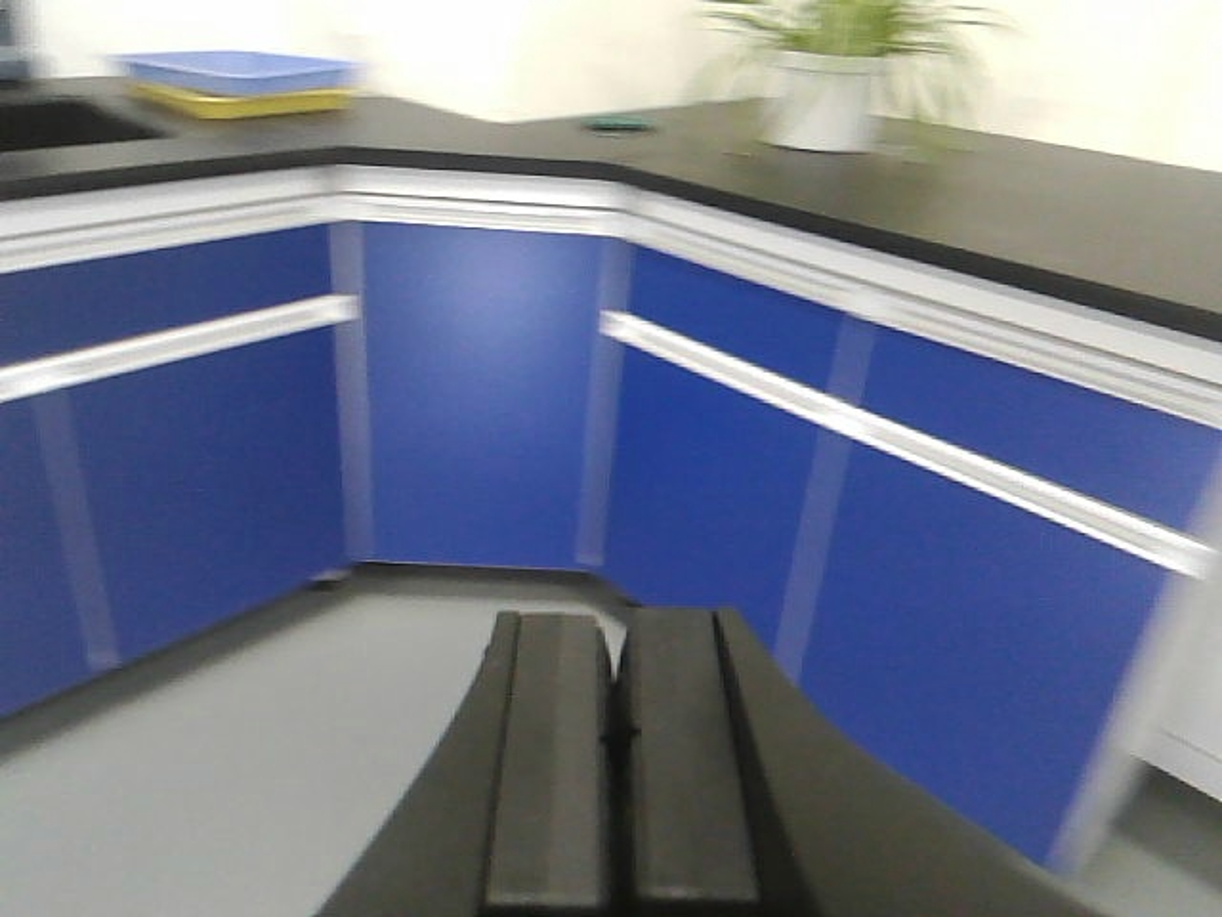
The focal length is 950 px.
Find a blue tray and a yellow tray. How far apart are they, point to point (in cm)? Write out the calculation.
Blue tray: pixel (205, 71), depth ≈ 133.3 cm
Yellow tray: pixel (319, 100), depth ≈ 143.2 cm
Gap in the image plane ≈ 12.9 cm
Depth gap = 143.2 - 133.3 = 9.9 cm
Total distance = √(gap in the image plane² + depth gap²) = √(12.9² + 9.9²) = 16.3 cm
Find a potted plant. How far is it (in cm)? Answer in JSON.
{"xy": [842, 52], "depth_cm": 127.7}
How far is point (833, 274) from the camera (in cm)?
108.3
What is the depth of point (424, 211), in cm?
128.9
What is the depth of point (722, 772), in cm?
8.9
